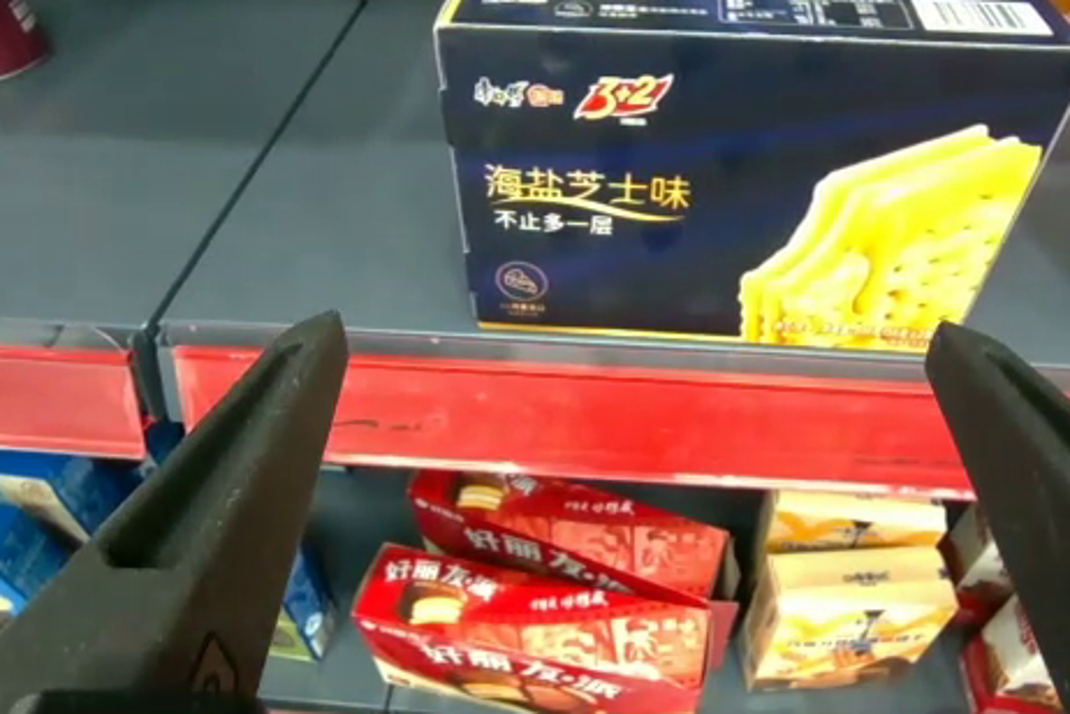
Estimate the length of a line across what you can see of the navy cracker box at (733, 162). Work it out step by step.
Real size ≈ 15.1 cm
Edges: (455, 148), (1034, 178)
Apparent size = sqrt((1034 - 455)^2 + (178 - 148)^2) = 580 px
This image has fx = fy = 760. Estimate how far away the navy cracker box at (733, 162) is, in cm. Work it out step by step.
Depth = focal length * real size / apparent size = 760 * 15.1 / 580 = 19.8 cm
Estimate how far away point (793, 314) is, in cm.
23.3
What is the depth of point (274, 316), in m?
0.257
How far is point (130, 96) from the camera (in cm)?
35.9
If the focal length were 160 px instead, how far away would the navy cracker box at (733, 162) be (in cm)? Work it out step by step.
Depth = focal length * real size / apparent size = 160 * 15.1 / 580 = 4.2 cm
